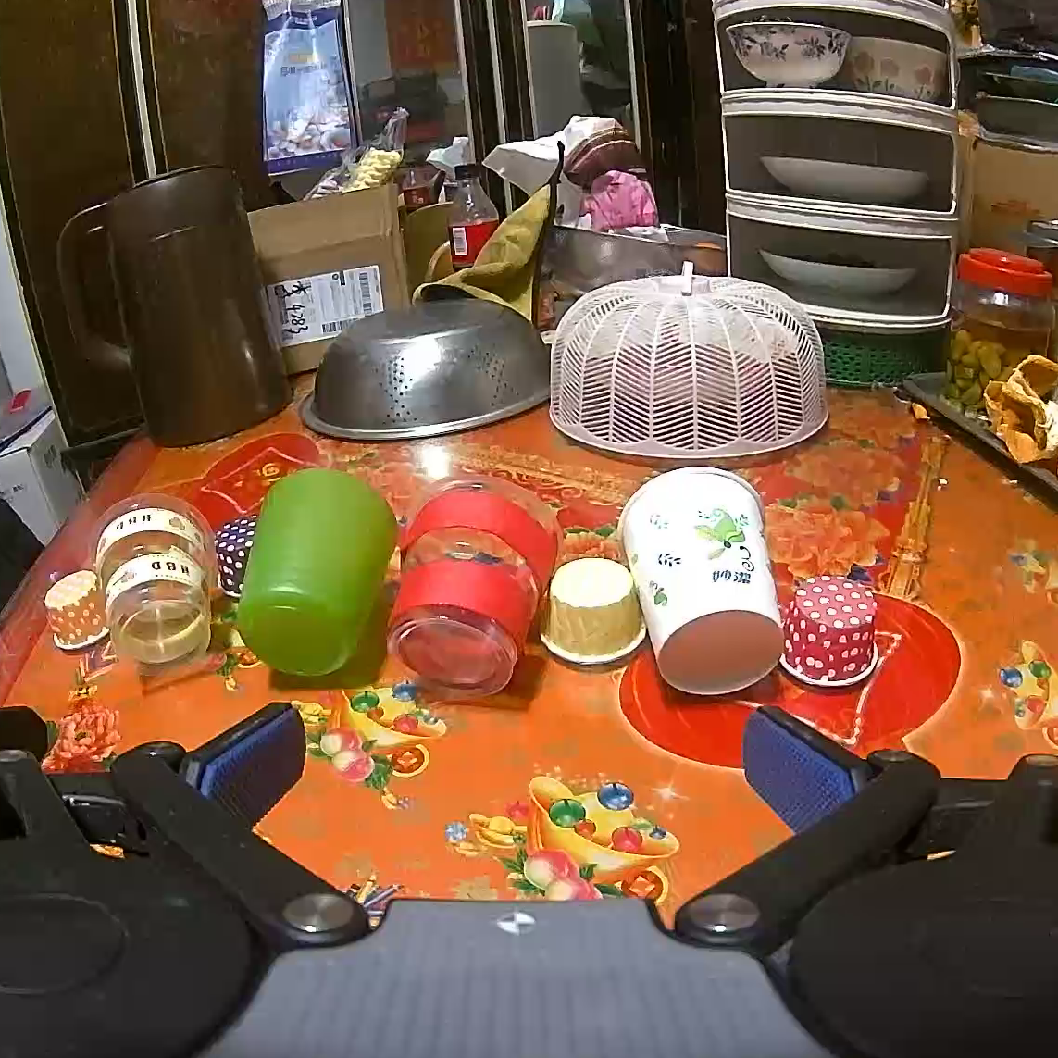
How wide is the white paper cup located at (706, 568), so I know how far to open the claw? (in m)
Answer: ~0.057 meters.
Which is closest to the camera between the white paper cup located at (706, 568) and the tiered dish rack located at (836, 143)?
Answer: The white paper cup.
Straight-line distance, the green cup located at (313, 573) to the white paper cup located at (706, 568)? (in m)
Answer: ~0.166 meters.
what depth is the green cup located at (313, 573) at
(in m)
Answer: ~0.292 meters.
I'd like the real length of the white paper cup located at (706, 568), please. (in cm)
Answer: ~10.0 centimeters.
